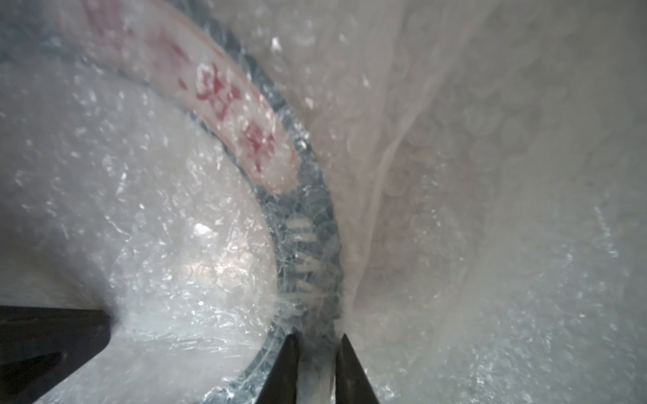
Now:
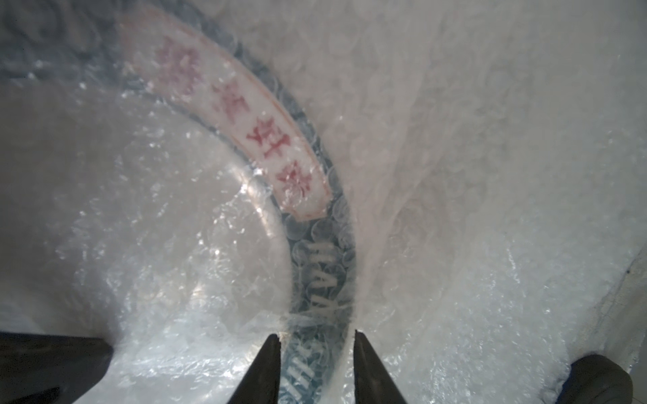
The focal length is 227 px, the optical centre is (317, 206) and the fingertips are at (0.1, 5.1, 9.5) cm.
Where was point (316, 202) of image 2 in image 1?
[284, 169]
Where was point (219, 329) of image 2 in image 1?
[209, 307]
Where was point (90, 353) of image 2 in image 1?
[82, 324]
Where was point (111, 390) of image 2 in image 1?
[121, 357]
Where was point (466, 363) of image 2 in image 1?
[525, 360]
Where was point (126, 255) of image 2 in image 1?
[101, 232]
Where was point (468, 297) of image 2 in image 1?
[525, 277]
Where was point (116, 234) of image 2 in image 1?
[86, 214]
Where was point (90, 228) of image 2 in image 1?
[60, 209]
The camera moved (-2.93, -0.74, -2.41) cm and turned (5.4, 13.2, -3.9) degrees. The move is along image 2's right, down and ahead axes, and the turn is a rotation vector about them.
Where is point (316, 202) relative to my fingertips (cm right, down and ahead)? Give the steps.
In image 1: (284, 169)
Lens distortion: small
Corrected for the turn = (284, 169) rotated by (-5.4, -13.2, 3.9) degrees = (231, 185)
Parallax in x = 231 − 316 = -85 px
Pixels from centre = 231 − 317 = -86 px
Depth = (focal length × move right − pixels from centre × move ahead) ÷ parallax = (227 × (-2.93) − (-86) × (-2.41)) ÷ (-85) = (-665.11 − 207.26) ÷ (-85) = -872.37 ÷ (-85) = 10.3 cm
Right of the camera = (x − centre x) × depth ÷ focal length = (316 − 317) × 10.3 ÷ 227 = 0.0 cm
Down from the camera = (y − centre y) × depth ÷ focal length = (202 − 206) × 10.3 ÷ 227 = -0.2 cm
Offset = (right, down, depth) − fingertips = (0.0, -0.2, 10.3) − (0.1, 5.1, 9.5) = (-0.1, -5.3, 0.8) cm
Between the fingers? no
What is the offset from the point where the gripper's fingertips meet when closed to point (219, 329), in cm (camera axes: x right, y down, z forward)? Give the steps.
In image 1: (209, 307)
Lens distortion: small
Corrected for the turn = (209, 307) rotated by (-5.4, -13.2, 3.9) degrees = (118, 342)
Parallax in x = 118 − 219 = -101 px
Pixels from centre = 118 − 317 = -199 px
Depth = (focal length × move right − pixels from centre × move ahead) ÷ parallax = (227 × (-2.93) − (-199) × (-2.41)) ÷ (-101) = (-665.11 − 479.59) ÷ (-101) = -1144.7 ÷ (-101) = 11.3 cm
Right of the camera ≈ -4.9 cm
Down from the camera ≈ 5.7 cm
Offset = (right, down, depth) − fingertips = (-4.9, 5.7, 11.3) − (0.1, 5.1, 9.5) = (-5.0, 0.6, 1.8) cm
Between the fingers? maybe
